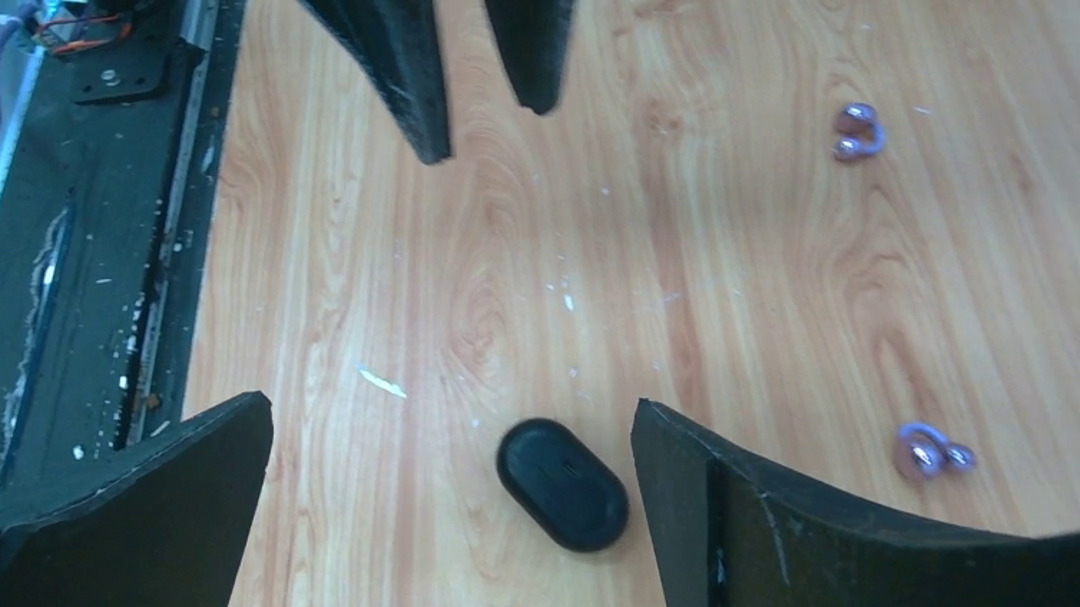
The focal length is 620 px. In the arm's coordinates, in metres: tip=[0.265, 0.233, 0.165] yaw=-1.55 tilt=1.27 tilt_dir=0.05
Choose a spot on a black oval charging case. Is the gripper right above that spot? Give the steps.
Black oval charging case: at (562, 483)
Spot straight below the gripper: (498, 501)
Offset right in the image ≈ 0.029 m
Offset up in the image ≈ 0.004 m
Image right, in the arm's axes = (cos(yaw), sin(yaw)) = (cos(-1.55), sin(-1.55)) = (0.021, -1.000)
Image up, in the arm's axes = (-sin(yaw), cos(yaw)) = (1.000, 0.021)
Move = offset right * image right + offset up * image up = 0.029 * (0.021, -1.000) + 0.004 * (1.000, 0.021) = (0.005, -0.029) m
Goal = tip + move = (0.265, 0.233) + (0.005, -0.029) = (0.270, 0.204) m
Distance to move = sqrt(0.005^2 + (-0.029)^2) = 0.029 m
Lined up (within 0.02 m)? 0.029 >= 0.02, so no
